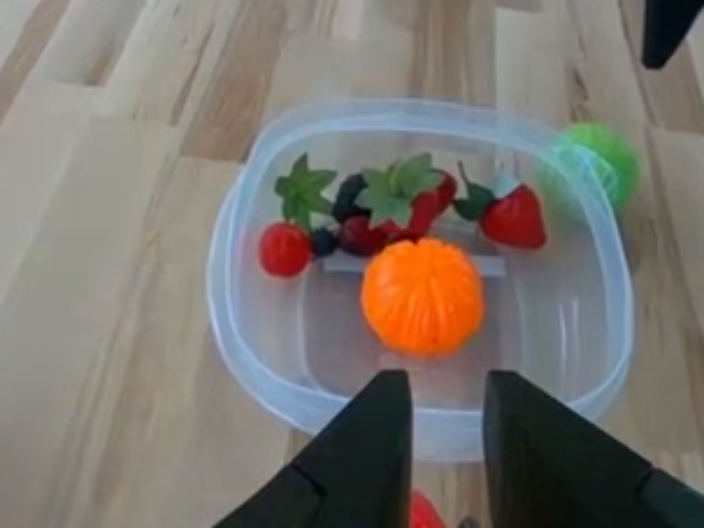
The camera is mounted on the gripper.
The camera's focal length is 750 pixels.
I'd like the distance from the camera to the point at column 389, row 191. Report lengths in cm.
35.0 cm.
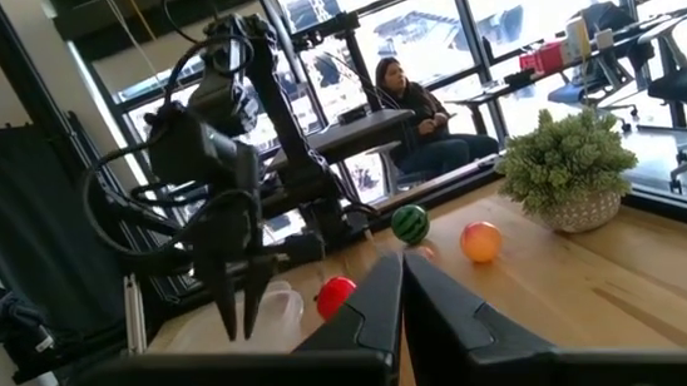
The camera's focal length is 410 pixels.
I'd like the distance from the camera to the point at column 60, row 139. Report lengths in cm.
69.1 cm.
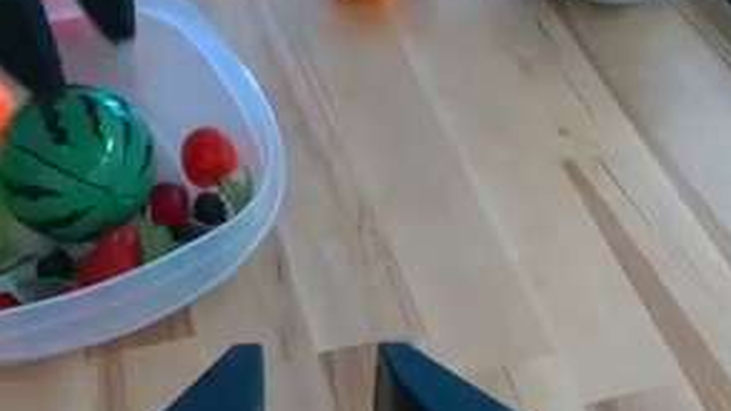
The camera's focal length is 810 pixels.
I'd like the distance from the camera to the point at column 304, row 289. Report lengths in cm.
33.3 cm.
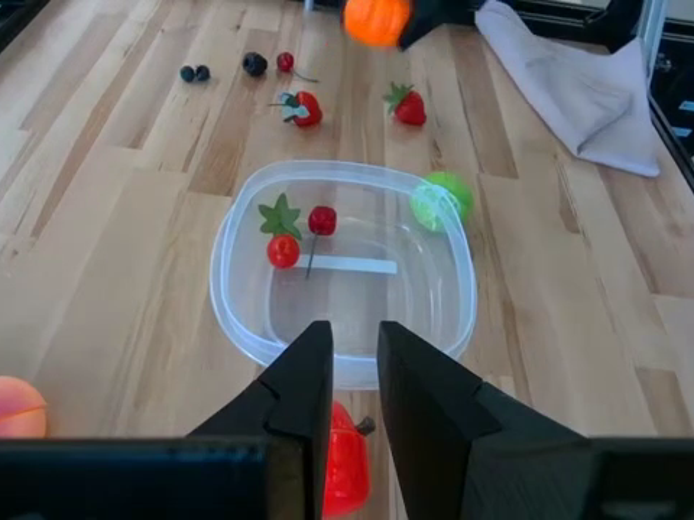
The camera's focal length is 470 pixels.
I'd like the distance from the camera to the point at column 619, row 39. Report lengths in cm.
63.7 cm.
